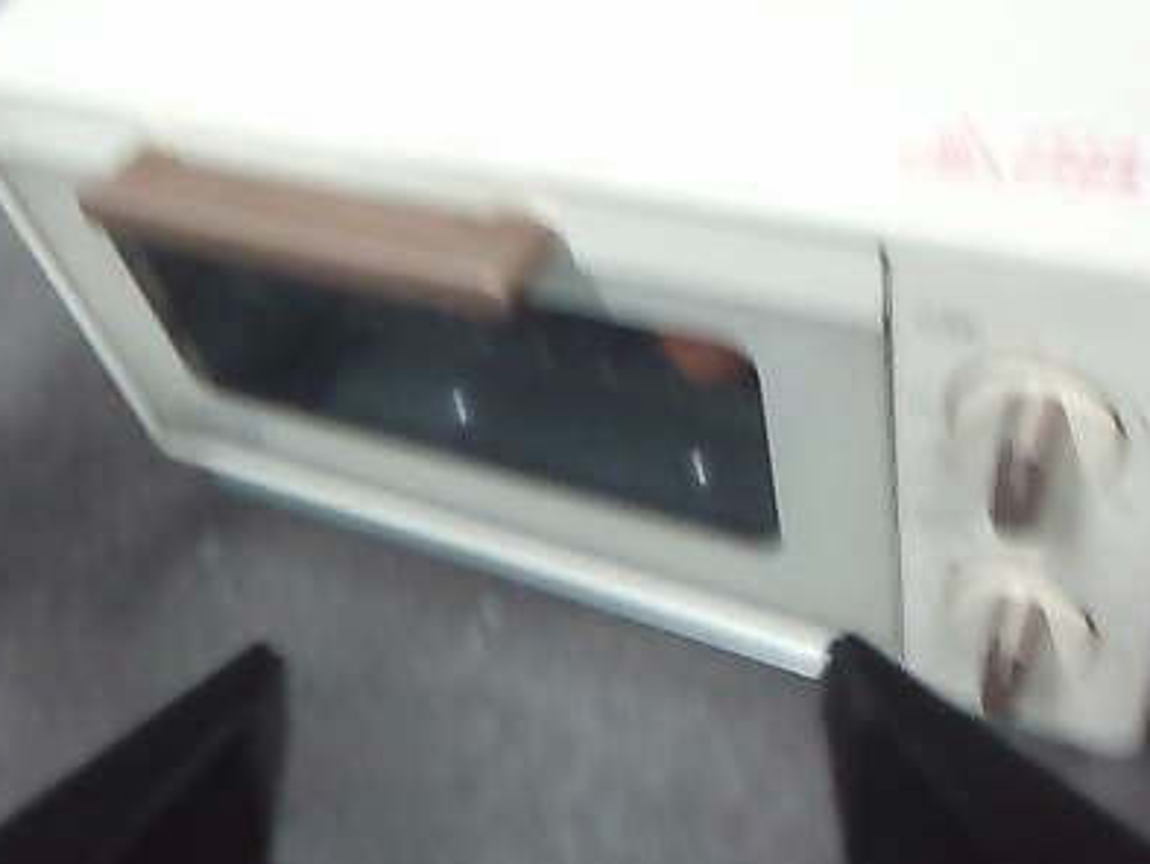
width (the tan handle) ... 1.0 inches
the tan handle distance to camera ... 12.3 inches
